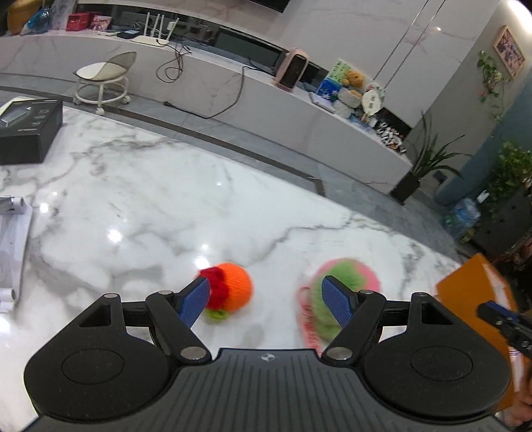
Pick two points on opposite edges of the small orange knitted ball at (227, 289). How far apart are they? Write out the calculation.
True size ≈ 4.3 cm
Endpoints: (220, 263), (233, 312)
Apparent size = √((233 − 220)² + (312 − 263)²) = 51 px
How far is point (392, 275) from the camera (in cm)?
36.8
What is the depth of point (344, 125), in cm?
128.8
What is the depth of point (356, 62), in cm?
122.4
